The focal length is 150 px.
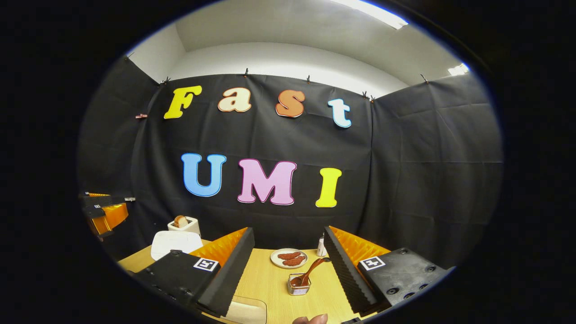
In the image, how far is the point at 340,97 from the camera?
3.396 ft

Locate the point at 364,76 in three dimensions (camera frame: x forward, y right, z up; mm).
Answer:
(1182, 869, 1160)

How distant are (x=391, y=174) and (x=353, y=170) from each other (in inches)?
11.45

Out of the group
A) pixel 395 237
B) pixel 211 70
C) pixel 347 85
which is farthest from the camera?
pixel 347 85

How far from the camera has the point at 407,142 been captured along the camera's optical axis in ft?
2.408

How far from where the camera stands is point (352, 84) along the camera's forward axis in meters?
1.125

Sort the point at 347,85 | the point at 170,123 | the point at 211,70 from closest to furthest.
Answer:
the point at 170,123
the point at 211,70
the point at 347,85

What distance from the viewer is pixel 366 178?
98.6 centimetres

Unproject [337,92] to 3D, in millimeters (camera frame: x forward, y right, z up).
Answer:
(1041, 417, 716)

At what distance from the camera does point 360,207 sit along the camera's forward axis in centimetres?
96.1

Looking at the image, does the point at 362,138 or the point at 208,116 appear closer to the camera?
the point at 208,116

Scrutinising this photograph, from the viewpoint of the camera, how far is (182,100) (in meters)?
0.720

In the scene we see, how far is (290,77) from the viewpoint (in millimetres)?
970

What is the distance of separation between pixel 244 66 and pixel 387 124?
4.314ft

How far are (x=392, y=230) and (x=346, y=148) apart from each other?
2.431 feet

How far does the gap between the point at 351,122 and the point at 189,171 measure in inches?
48.83

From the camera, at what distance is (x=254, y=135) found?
87.2cm

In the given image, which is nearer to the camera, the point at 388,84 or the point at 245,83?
the point at 245,83

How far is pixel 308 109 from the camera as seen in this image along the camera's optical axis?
957 millimetres

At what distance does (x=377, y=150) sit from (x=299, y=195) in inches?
28.62

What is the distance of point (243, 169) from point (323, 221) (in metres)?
0.660

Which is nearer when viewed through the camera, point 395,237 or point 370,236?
point 395,237

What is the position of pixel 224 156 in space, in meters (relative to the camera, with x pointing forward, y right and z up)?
(0.834, -0.400, 0.064)
